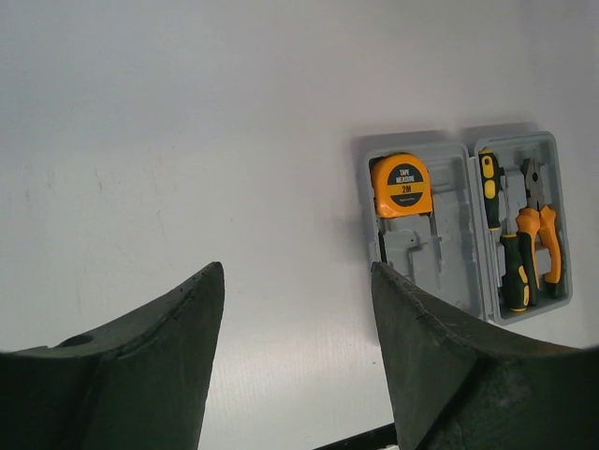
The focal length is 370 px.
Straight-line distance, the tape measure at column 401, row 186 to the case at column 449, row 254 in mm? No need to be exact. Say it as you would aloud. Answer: Ninety-six millimetres
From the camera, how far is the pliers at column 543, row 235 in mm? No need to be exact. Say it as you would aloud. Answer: Four hundred nine millimetres
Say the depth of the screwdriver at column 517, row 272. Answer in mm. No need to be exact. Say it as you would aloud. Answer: Three hundred ninety-one millimetres
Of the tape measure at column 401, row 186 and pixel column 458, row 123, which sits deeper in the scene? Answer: Pixel column 458, row 123
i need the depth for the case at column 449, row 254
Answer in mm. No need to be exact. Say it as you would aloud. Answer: Three hundred seventy-six millimetres
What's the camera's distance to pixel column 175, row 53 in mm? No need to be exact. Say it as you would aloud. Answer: Three hundred one millimetres
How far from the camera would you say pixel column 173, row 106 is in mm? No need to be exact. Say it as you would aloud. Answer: Three hundred one millimetres
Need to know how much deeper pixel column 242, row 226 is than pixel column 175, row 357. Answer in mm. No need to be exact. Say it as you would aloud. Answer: Two hundred twenty-eight millimetres
